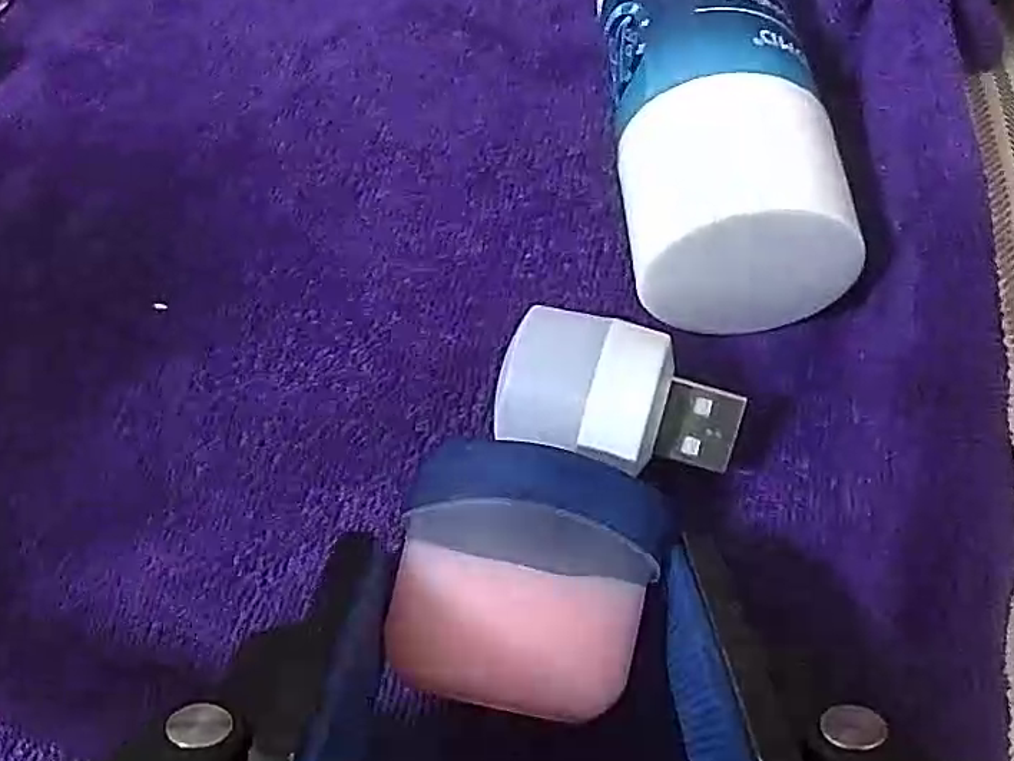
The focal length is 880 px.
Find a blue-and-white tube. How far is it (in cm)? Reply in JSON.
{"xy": [715, 113], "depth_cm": 12.6}
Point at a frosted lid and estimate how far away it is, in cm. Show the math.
Location: (536, 529)
Edge pixels: (416, 478), (673, 538)
Span in pixels = √((673 - 416)² + (538 - 478)²) = 264 px
Actual span ≈ 3.5 cm
Depth = focal length · actual span / span in pixels = 880 · 3.5 / 264 = 11.7 cm
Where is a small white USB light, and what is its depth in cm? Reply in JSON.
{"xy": [607, 400], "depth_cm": 11.8}
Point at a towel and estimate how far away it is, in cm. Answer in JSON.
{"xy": [221, 293], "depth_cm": 15.7}
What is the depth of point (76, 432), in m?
0.145
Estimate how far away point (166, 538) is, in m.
0.135
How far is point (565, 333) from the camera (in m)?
0.124
